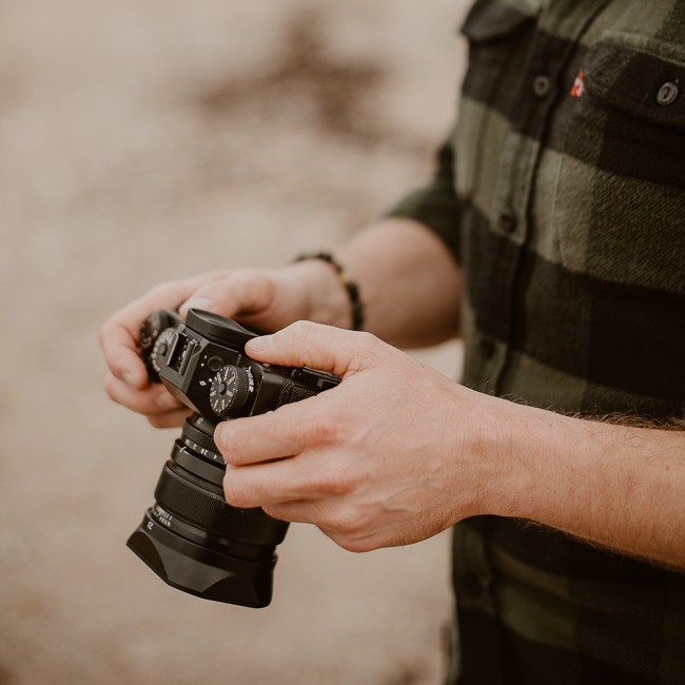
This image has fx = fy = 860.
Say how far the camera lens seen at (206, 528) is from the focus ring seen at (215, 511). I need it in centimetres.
About 1.0 cm apart.
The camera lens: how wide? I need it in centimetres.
roughly 6.5 cm
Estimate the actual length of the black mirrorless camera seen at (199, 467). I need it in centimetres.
Maybe 14.1 cm.
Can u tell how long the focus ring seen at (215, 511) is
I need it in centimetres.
Around 6.8 cm long.
